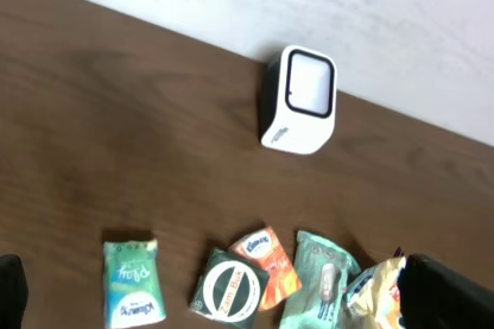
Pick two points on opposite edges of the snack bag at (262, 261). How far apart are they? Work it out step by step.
Real size ≈ 7.1 cm
Opposite edges: (249, 235), (281, 299)
Size in pixels = √((281 - 249)² + (299 - 235)²) = 72 px
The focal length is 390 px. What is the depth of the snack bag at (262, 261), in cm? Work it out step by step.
Depth = focal length × real size / size in pixels = 390 × 7.1 / 72 = 38.5 cm
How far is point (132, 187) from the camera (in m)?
0.417
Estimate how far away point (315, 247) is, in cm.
44.0
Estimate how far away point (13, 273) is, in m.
0.091
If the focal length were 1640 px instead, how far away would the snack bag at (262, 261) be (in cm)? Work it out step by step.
Depth = focal length × real size / size in pixels = 1640 × 7.1 / 72 = 161.7 cm
